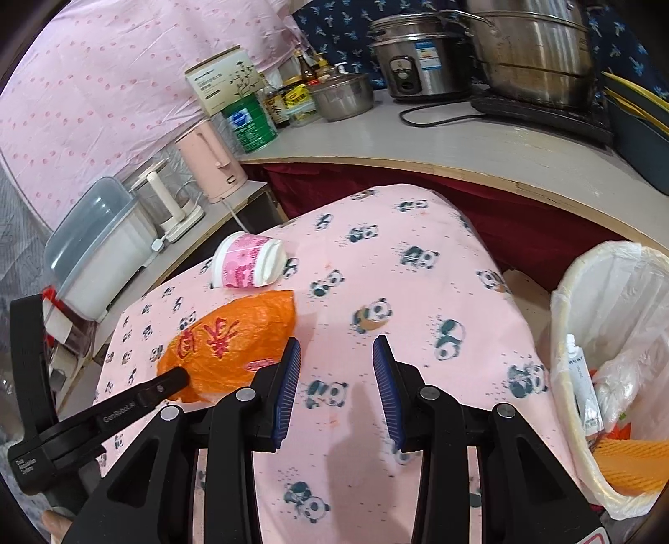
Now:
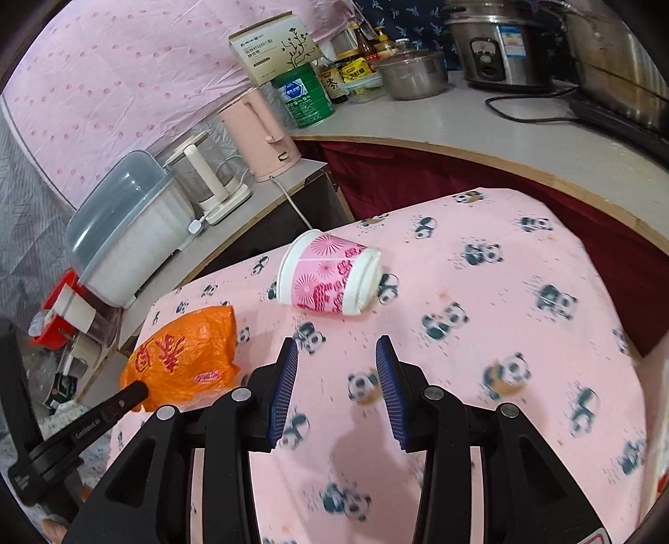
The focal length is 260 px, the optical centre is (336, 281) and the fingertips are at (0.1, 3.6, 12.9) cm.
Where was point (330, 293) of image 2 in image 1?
[246, 272]
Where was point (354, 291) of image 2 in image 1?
[261, 268]
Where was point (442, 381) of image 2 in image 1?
[321, 324]
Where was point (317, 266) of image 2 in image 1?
[238, 254]
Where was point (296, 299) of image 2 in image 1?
[225, 281]
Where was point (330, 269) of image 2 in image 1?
[245, 255]
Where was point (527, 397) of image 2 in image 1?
[390, 330]
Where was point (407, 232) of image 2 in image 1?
[310, 227]
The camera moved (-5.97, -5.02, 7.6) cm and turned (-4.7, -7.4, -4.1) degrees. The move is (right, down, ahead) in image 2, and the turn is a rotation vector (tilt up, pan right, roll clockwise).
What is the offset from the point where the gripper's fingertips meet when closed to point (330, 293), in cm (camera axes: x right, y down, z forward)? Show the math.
Same point in image 1: (246, 272)
Lens distortion: too large to triangulate
Depth by eye ≈ 21.9 cm
Right of the camera = (x - centre x) * depth / focal length = (330 - 336) * 21.9 / 260 = -0.5 cm
Down from the camera = (y - centre y) * depth / focal length = (293 - 281) * 21.9 / 260 = 1.0 cm
From the fingertips = (right, down, depth) - fingertips = (-0.5, 1.0, 21.9) - (0.1, 3.6, 12.9) = (-0.6, -2.6, 9.0) cm
If I closed now, would that point be between the fingertips? no
